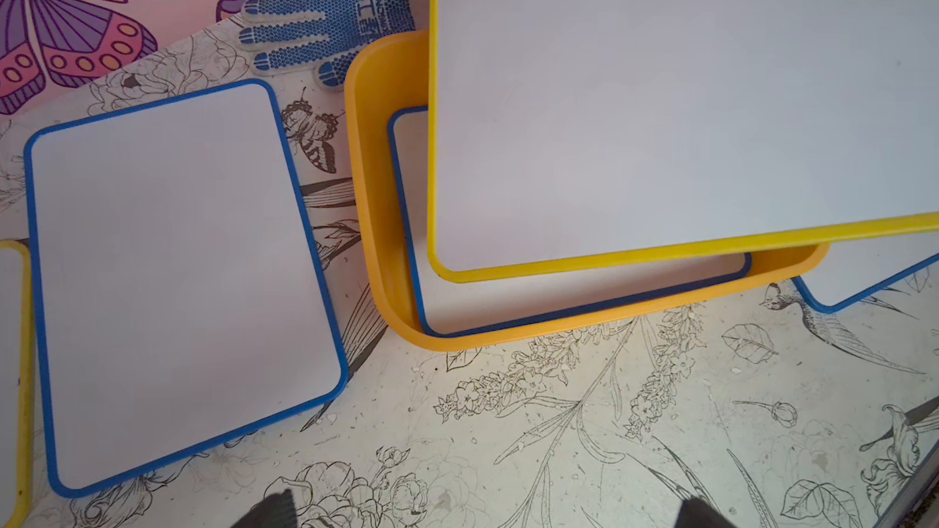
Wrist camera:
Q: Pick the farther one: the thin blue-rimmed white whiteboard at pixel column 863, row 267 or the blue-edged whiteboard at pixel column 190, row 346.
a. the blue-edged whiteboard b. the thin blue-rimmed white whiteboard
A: b
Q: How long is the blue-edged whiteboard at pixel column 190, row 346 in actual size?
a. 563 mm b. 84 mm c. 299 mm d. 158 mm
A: c
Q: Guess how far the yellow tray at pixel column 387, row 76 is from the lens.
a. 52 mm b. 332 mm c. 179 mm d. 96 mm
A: b
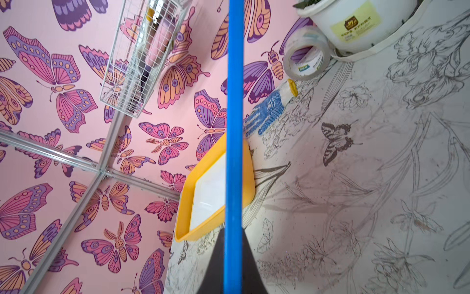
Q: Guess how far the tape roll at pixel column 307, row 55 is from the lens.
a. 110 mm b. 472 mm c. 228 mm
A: b
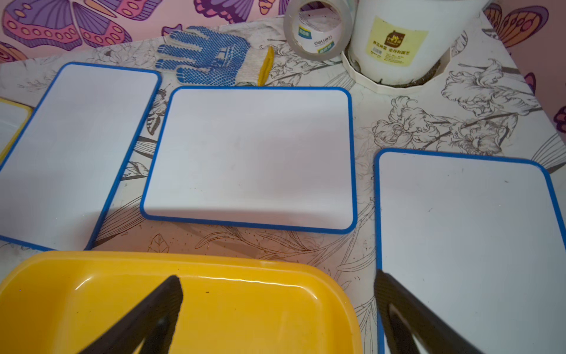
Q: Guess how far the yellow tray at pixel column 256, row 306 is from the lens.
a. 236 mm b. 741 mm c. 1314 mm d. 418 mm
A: a
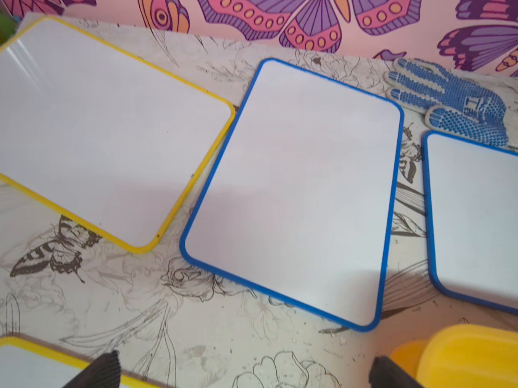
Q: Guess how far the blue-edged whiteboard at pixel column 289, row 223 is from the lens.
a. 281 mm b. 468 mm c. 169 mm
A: a
